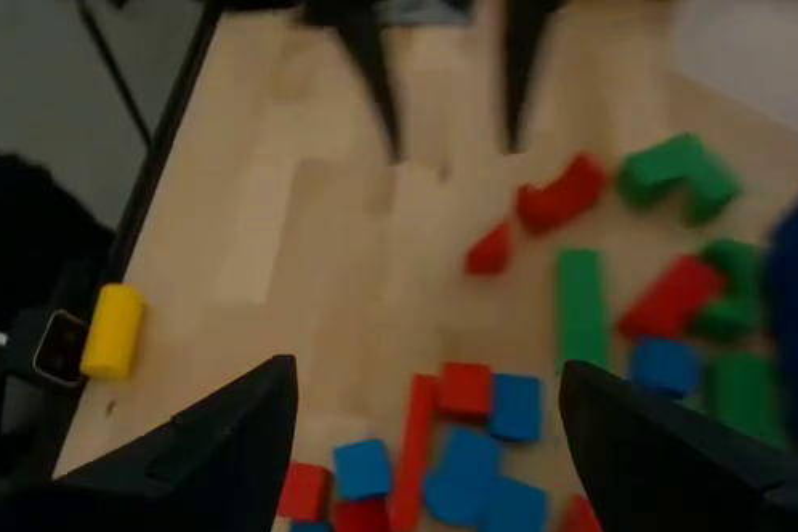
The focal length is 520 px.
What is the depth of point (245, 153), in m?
0.45
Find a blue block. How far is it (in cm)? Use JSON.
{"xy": [362, 457], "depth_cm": 30.1}
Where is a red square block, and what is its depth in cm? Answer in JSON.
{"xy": [308, 478], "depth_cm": 29.7}
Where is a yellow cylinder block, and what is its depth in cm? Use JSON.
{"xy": [106, 362], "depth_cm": 34.5}
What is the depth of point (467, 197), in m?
0.41
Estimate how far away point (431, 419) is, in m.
0.31
